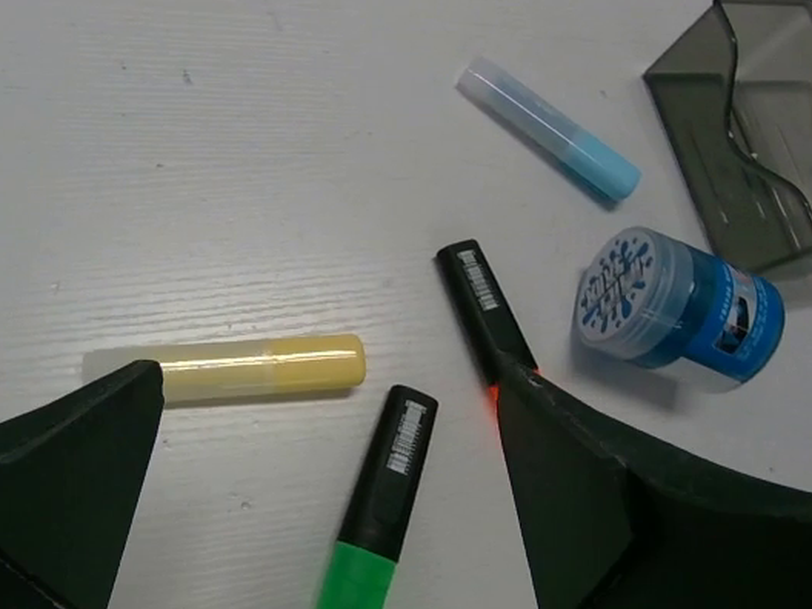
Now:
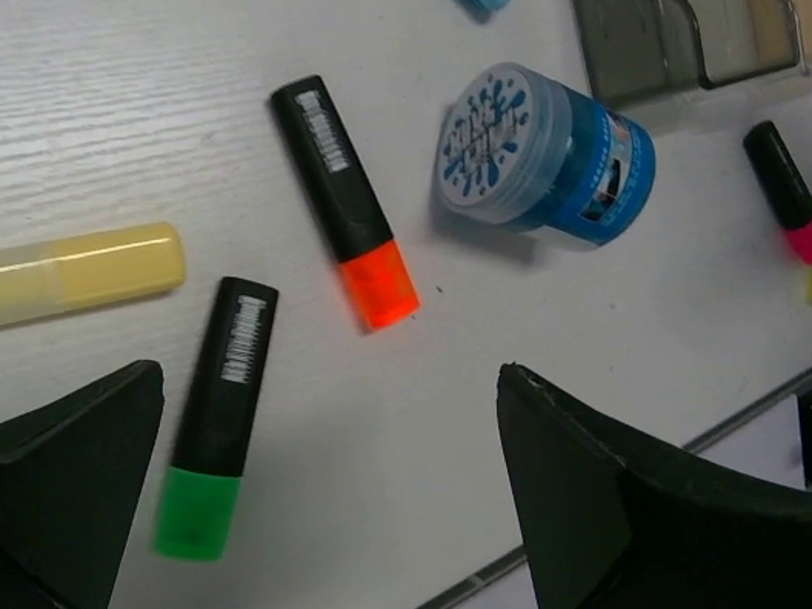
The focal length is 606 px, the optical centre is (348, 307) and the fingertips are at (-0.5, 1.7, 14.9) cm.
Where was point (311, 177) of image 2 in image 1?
[467, 314]
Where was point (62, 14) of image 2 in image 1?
[295, 194]
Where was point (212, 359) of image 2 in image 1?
[380, 450]
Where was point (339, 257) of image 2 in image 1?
[488, 382]
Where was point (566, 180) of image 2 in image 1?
[693, 315]
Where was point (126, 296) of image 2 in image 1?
[318, 387]
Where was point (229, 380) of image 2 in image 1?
[393, 470]
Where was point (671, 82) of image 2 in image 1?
[795, 254]
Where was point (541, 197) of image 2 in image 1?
[669, 331]
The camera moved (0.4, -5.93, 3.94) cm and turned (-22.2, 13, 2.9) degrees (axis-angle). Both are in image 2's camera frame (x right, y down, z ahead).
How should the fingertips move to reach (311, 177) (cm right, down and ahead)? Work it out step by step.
Same point in image 1: (467, 314)
Lens distortion: small
Without the rotation = (467, 314) rotated by (22.2, -13, -2.9) degrees = (324, 66)
Disparity in y = 66 - 177 = -111 px
Pixels from centre = 66 - 307 = -241 px
Depth = (focal length * move down - pixels from centre * move ahead) / disparity = (606 * (-5.93) - (-241) * 3.94) / (-111) = (-3593.58 - (-949.54)) / (-111) = -2644.04 / (-111) = 23.8 cm
Right of the camera = (x - centre x) * depth / focal length = (311 - 348) * 23.8 / 606 = -1.5 cm
Down from the camera = (y - centre y) * depth / focal length = (177 - 307) * 23.8 / 606 = -5.1 cm
Offset = (right, down, depth) - fingertips = (-1.5, -5.1, 23.8) - (-0.5, 1.7, 14.9) = (-1.0, -6.8, 8.9) cm
Between the fingers? no
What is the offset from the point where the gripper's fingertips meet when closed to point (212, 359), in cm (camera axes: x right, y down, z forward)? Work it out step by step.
Same point in image 1: (380, 450)
Lens distortion: small
Without the rotation = (380, 450) rotated by (22.2, -13, -2.9) degrees = (241, 213)
Disparity in y = 213 - 359 = -146 px
Pixels from centre = 213 - 307 = -94 px
Depth = (focal length * move down - pixels from centre * move ahead) / disparity = (606 * (-5.93) - (-94) * 3.94) / (-146) = (-3593.58 - (-370.36)) / (-146) = -3223.22 / (-146) = 22.1 cm
Right of the camera = (x - centre x) * depth / focal length = (212 - 348) * 22.1 / 606 = -5.0 cm
Down from the camera = (y - centre y) * depth / focal length = (359 - 307) * 22.1 / 606 = 1.9 cm
Offset = (right, down, depth) - fingertips = (-5.0, 1.9, 22.1) - (-0.5, 1.7, 14.9) = (-4.5, 0.2, 7.2) cm
Between the fingers? no
